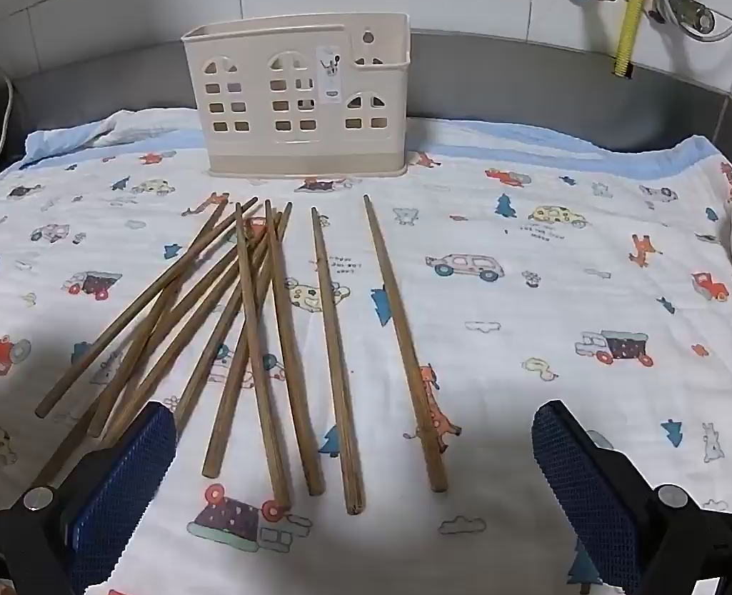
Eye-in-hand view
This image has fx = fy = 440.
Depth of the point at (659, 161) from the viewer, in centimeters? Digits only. 40.9
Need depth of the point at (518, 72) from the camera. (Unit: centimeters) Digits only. 42.8
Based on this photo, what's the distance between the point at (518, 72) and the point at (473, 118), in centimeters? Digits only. 7.8
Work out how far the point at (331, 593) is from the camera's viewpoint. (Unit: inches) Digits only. 6.1
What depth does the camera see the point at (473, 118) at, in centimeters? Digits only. 47.2
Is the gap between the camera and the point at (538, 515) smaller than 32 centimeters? yes
